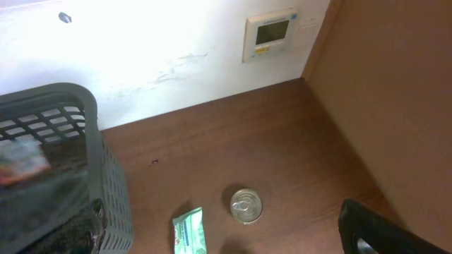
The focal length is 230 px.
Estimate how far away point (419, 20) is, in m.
0.395
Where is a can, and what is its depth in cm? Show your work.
Location: (247, 207)
Edge pixels: (246, 189), (246, 224)
Apparent size = 224 − 189 = 35 px
Physical size ≈ 7.5 cm
Distance from the camera = focal length × physical size / apparent size = 230 × 7.5 / 35 = 49.3 cm
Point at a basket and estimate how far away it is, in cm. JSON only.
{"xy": [47, 112], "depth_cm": 39.3}
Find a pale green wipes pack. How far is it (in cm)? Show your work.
Location: (188, 230)
Edge pixels: (174, 233), (202, 230)
Apparent size = √((202 − 174)² + (233 − 230)²) = 28 px
Physical size ≈ 6.0 cm
Distance from the camera = focal length × physical size / apparent size = 230 × 6.0 / 28 = 49.3 cm
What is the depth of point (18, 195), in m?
0.524
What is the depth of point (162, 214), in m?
0.540
